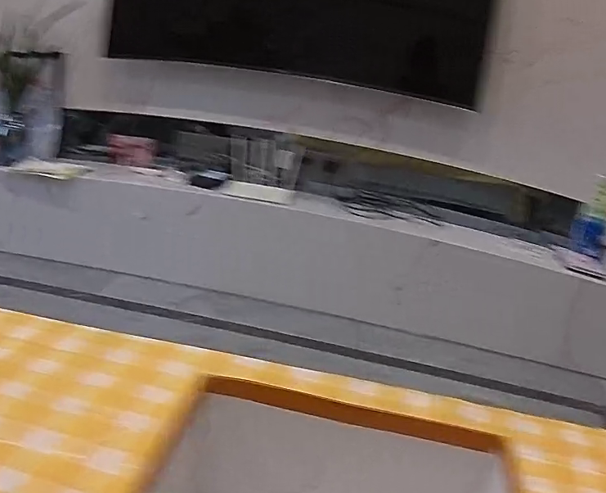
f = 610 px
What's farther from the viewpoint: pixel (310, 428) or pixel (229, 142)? Pixel (229, 142)
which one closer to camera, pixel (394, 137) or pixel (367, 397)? Pixel (367, 397)
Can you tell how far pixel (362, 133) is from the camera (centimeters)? 195 centimeters
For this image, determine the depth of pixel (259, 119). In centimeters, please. 199 centimeters
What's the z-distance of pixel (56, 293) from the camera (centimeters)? 175 centimeters
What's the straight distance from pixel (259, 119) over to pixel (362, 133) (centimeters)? 34 centimeters
